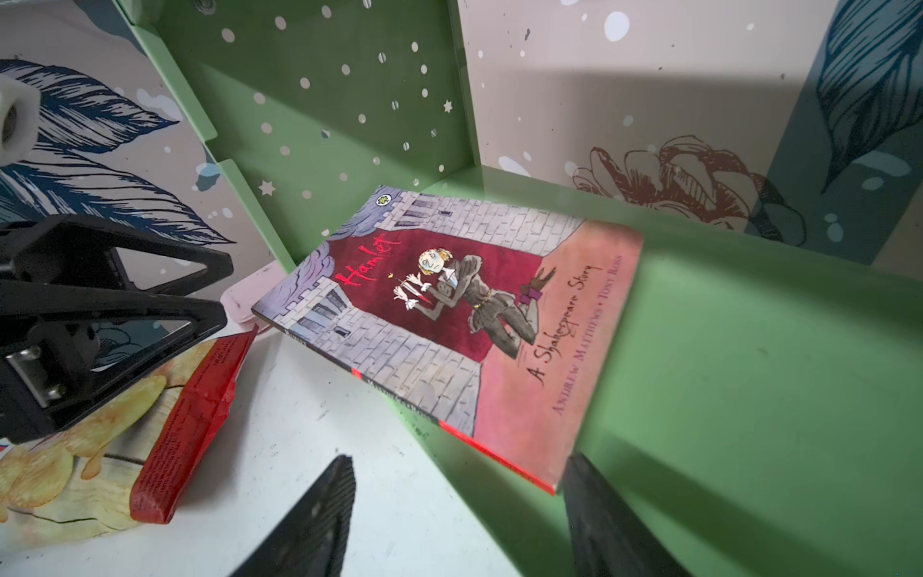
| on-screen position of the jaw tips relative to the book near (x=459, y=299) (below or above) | below |
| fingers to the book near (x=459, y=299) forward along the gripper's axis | 3.4in |
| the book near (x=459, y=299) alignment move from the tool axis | 0.0in to the left, 0.2in up |
